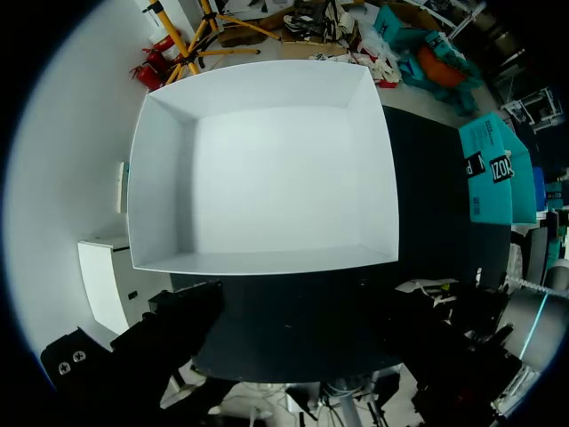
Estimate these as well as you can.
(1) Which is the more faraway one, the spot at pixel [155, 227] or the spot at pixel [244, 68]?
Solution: spot at pixel [155, 227]
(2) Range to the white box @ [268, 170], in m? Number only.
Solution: 0.342
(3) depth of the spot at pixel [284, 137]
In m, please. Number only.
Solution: 0.341
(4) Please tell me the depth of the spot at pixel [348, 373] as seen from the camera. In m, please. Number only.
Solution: 0.349
